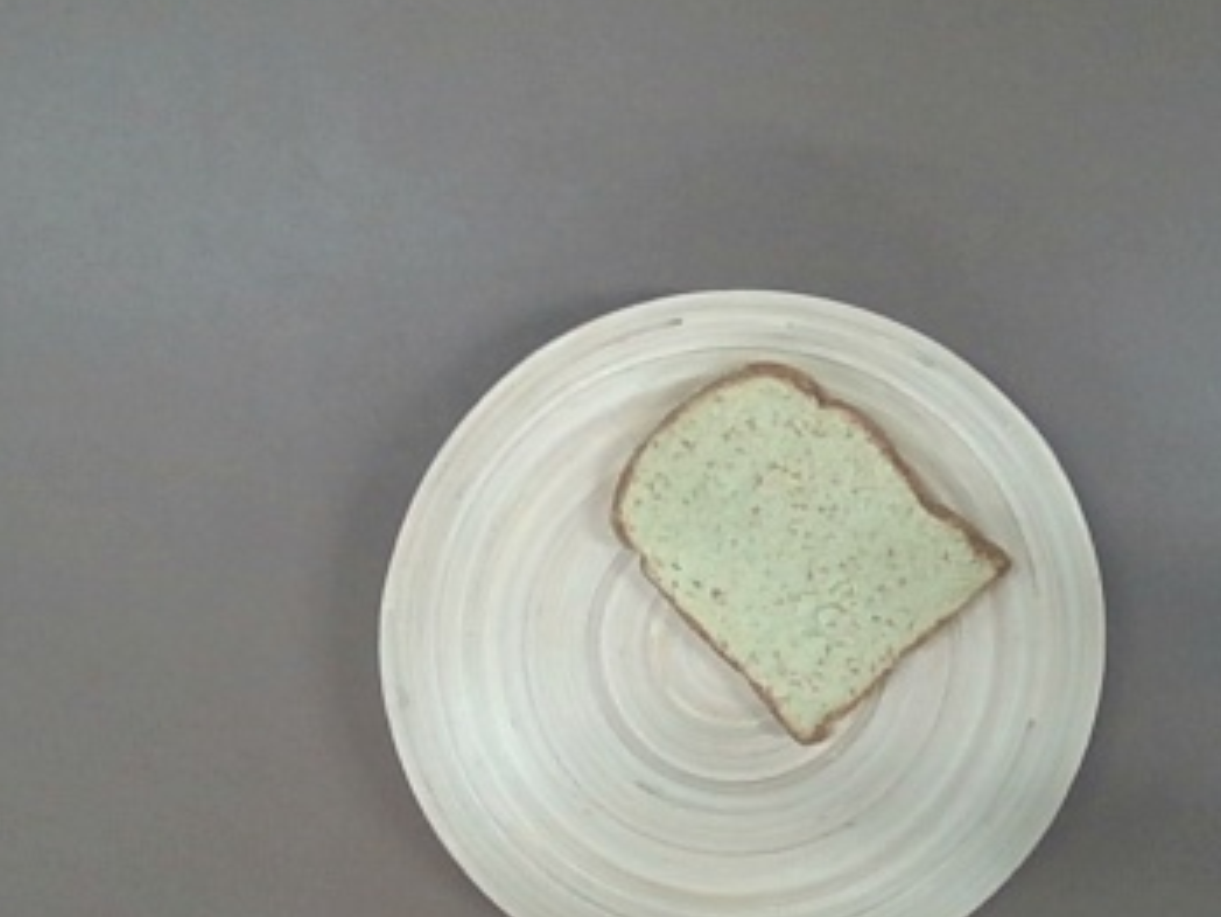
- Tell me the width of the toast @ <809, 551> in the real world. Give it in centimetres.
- My estimate is 13.9 centimetres.
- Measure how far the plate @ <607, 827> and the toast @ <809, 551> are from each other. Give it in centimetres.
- Around 15.2 centimetres.
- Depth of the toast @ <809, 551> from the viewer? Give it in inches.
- It's 22.0 inches away.
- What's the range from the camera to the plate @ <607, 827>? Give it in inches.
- Roughly 23.7 inches.
